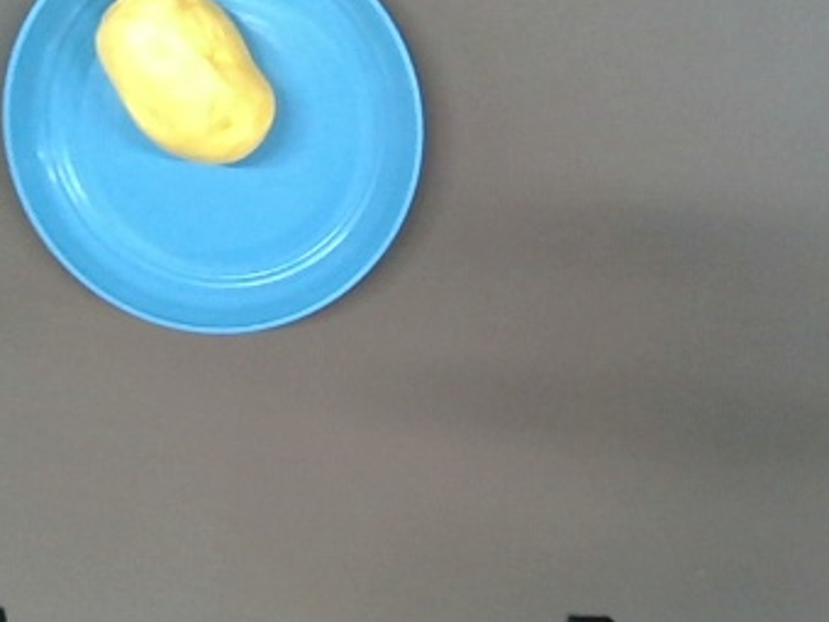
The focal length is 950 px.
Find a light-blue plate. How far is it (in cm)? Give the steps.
Pixel: (257, 242)
Opposite edges: (3, 124), (423, 124)
Apparent size = 423 - 3 = 420 px
Actual size ≈ 20.0 cm
Distance from the camera = focal length * actual size / apparent size = 950 * 20.0 / 420 = 45.2 cm
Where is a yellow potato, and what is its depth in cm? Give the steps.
Pixel: (174, 54)
Opposite edges: (127, 108), (240, 37)
Apparent size = sqrt((240 - 127)^2 + (108 - 37)^2) = 133 px
Actual size ≈ 6.0 cm
Distance from the camera = focal length * actual size / apparent size = 950 * 6.0 / 133 = 42.9 cm
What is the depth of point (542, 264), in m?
0.494
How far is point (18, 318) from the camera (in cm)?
50.2
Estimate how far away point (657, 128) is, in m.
0.474
